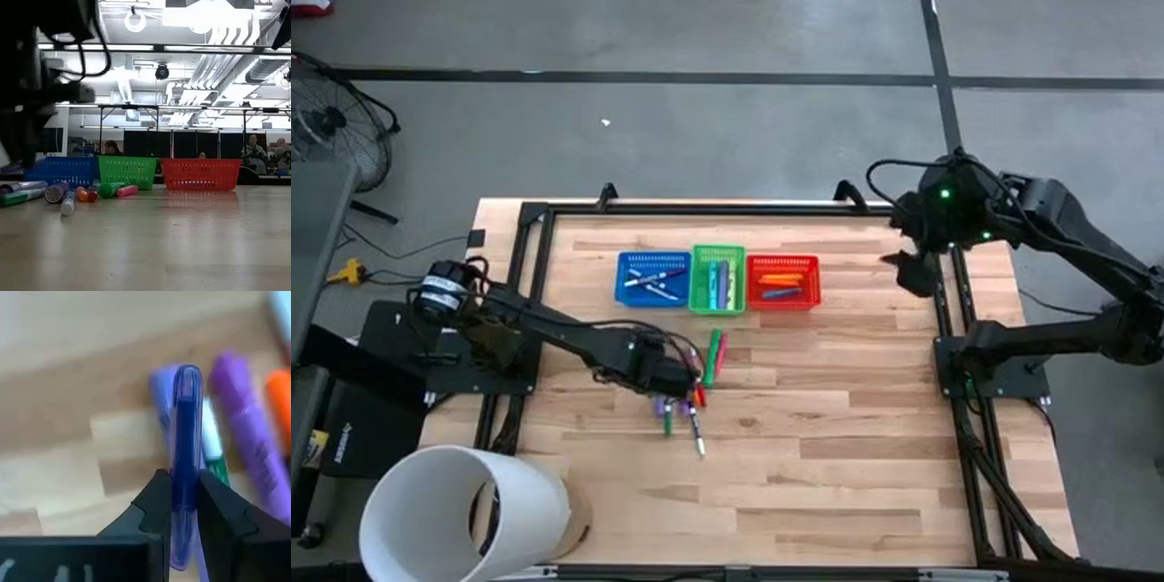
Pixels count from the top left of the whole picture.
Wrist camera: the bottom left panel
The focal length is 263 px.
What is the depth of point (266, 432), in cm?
13.1
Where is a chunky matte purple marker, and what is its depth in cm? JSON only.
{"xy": [252, 436], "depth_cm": 13.0}
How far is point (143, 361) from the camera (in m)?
0.135
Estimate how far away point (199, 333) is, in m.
0.134
